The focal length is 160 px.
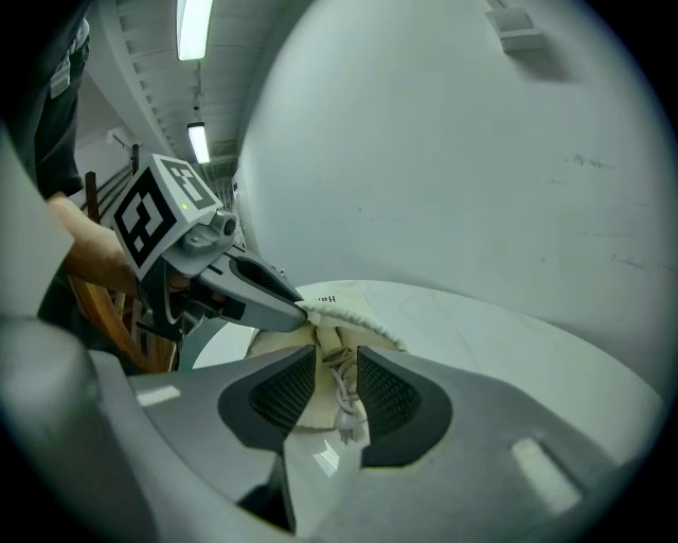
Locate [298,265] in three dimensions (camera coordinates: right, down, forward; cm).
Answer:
(-30.7, -3.4, 120.5)

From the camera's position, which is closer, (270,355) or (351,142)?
(270,355)

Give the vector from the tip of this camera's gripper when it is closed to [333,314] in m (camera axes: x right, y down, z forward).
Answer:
(0.002, -0.008, 0.051)

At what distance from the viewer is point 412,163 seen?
33.0 centimetres

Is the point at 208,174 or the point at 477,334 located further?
the point at 208,174

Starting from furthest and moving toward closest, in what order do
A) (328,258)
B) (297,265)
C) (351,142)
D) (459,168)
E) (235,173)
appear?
(235,173) > (297,265) > (328,258) > (351,142) > (459,168)

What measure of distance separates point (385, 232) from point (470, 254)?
0.249m

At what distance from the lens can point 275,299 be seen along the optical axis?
0.135 meters

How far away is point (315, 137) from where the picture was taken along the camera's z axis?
56.7 centimetres

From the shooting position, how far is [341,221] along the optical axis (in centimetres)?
62.6

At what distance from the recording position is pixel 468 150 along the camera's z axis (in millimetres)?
220

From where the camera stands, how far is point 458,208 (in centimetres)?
28.7

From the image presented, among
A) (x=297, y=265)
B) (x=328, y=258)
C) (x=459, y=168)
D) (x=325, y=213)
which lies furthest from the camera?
(x=297, y=265)

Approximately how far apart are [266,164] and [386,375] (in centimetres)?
155.7

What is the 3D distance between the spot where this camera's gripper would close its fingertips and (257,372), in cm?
5.3

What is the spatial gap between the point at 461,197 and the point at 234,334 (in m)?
0.601

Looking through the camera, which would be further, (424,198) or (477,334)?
(424,198)

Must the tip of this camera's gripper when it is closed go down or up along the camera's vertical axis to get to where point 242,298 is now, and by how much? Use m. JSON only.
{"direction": "up", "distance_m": 0.032}

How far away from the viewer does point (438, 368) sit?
68mm

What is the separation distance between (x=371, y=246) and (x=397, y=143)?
324 mm

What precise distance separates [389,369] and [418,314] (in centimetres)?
28.3

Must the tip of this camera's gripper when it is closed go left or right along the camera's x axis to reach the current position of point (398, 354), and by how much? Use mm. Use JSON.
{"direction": "right", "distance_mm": 46}

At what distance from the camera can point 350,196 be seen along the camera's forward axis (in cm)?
54.3

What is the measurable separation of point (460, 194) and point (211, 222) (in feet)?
1.386

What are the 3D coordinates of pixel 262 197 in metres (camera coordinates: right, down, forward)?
(-0.795, -0.758, 1.497)

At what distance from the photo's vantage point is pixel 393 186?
15.62 inches

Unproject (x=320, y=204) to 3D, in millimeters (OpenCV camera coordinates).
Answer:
(-82, -307, 708)
